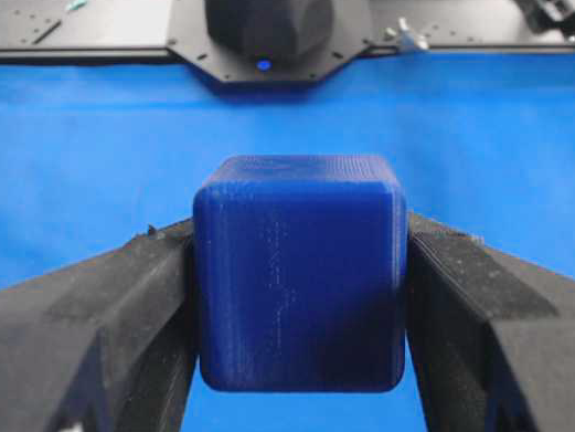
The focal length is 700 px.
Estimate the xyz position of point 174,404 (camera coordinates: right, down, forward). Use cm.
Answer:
(-2.1, 3.4, 12.9)

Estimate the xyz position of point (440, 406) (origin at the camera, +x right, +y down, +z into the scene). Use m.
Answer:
(0.027, 0.034, 0.126)

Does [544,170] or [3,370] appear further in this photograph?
[544,170]

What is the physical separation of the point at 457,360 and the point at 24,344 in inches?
2.98

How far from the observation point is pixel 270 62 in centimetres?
63.9

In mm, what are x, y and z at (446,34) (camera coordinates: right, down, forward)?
(163, -185, 713)

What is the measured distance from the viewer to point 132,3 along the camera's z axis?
2.451 ft

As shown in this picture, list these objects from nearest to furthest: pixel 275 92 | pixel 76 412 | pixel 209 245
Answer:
1. pixel 76 412
2. pixel 209 245
3. pixel 275 92

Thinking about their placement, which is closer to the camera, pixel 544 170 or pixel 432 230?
pixel 432 230

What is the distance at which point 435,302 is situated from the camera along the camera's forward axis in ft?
0.40

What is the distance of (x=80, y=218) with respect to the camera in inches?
21.69

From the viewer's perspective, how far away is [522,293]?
102 mm

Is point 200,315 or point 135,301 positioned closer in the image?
point 135,301

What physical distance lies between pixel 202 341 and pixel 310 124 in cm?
50.0

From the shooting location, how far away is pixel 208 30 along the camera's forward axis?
0.67 metres

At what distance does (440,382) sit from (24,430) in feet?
0.24

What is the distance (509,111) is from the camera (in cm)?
63.4

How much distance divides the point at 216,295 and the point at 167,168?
0.47m

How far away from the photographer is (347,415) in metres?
0.45

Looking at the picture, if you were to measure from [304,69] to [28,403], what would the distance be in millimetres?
568

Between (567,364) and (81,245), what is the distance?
0.48 metres

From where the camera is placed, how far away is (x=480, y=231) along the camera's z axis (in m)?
0.54

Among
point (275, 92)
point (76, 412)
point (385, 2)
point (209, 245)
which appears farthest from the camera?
point (385, 2)
